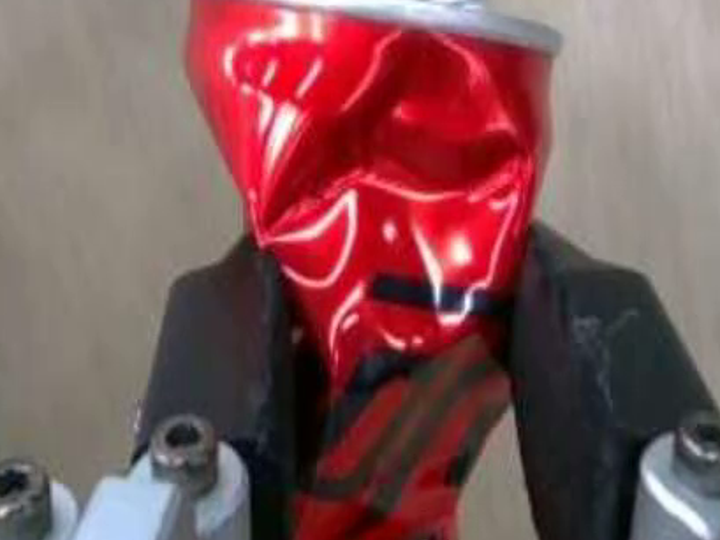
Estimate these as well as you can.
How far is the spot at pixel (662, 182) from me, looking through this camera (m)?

0.617 meters

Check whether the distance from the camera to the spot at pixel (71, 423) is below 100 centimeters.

yes

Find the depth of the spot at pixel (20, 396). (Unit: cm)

56.7 centimeters

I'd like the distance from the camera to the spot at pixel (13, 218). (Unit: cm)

61.5 centimeters

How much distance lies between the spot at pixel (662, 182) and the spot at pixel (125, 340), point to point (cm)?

38.5 centimeters

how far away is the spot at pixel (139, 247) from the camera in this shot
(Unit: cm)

60.8 centimeters

